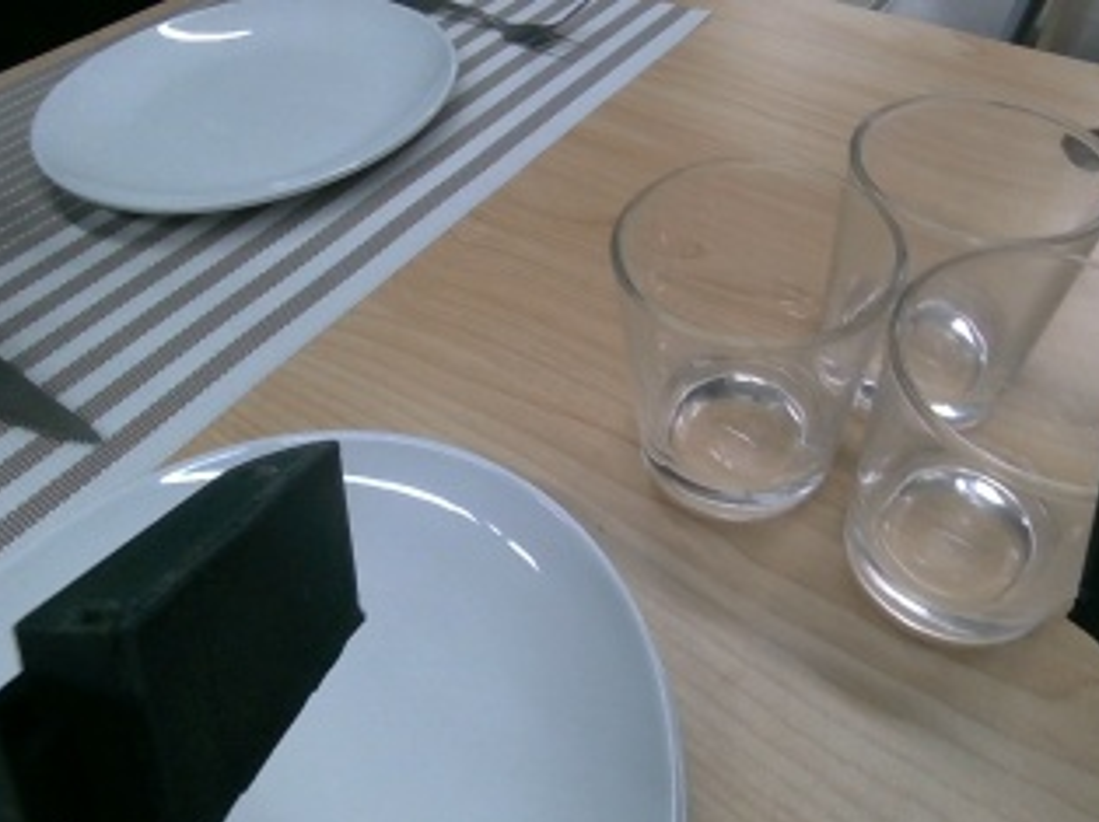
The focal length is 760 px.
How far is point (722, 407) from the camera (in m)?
0.189
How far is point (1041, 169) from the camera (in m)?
0.228
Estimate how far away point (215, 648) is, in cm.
6.2
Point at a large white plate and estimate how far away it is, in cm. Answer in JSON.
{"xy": [253, 96], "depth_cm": 39.9}
